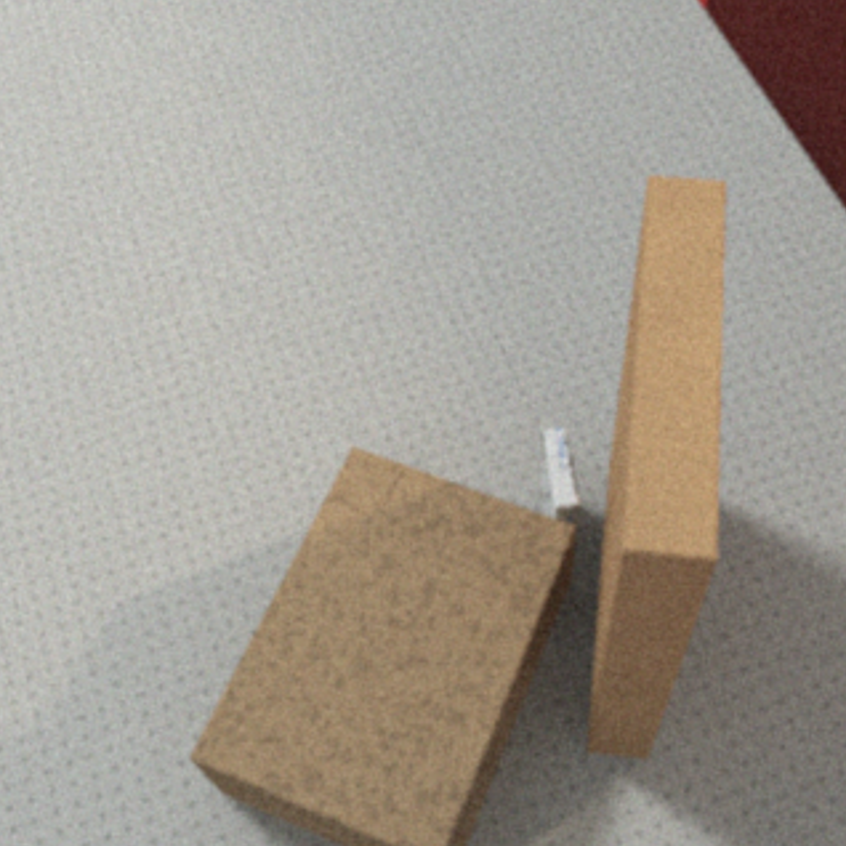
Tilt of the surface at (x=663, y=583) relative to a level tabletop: 90°
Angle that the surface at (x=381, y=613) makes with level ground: 0°
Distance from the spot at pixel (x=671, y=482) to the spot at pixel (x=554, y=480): 16.0 cm
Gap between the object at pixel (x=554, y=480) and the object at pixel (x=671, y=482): 1.2 cm
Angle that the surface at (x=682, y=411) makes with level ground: 0°
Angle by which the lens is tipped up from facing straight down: 30°
